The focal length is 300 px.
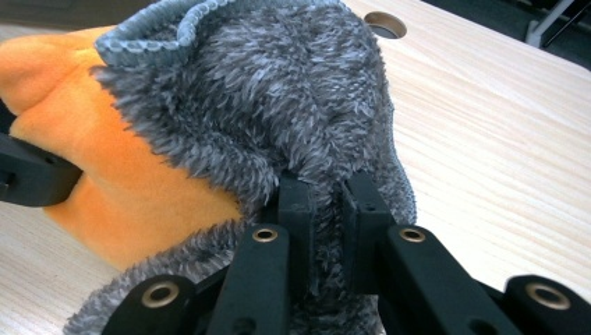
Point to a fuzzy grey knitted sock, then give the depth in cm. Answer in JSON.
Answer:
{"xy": [279, 105], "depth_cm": 8.6}

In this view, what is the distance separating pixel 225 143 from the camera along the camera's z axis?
0.085 m

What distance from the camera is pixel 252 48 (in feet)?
0.290

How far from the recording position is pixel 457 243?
21.1 centimetres

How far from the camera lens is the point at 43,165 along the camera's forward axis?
0.282 feet

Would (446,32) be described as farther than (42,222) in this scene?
Yes

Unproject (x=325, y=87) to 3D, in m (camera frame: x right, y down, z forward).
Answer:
(0.010, -0.026, 0.097)

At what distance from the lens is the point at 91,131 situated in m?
0.081

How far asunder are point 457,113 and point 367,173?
0.768 feet

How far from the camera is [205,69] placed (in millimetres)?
84

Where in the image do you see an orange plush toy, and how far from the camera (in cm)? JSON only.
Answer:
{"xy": [119, 183], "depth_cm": 8.4}

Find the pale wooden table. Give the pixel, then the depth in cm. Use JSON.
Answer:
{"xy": [503, 155], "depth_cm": 26.3}

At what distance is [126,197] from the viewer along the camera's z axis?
0.283 feet

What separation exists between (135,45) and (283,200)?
5.2 cm

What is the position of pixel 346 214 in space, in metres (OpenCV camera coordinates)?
(0.014, 0.013, 0.084)

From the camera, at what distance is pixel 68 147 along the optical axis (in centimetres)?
8.2

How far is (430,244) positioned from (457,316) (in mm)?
21

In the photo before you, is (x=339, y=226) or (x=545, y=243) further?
(x=545, y=243)

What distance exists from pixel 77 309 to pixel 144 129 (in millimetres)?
137

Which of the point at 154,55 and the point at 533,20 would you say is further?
the point at 533,20
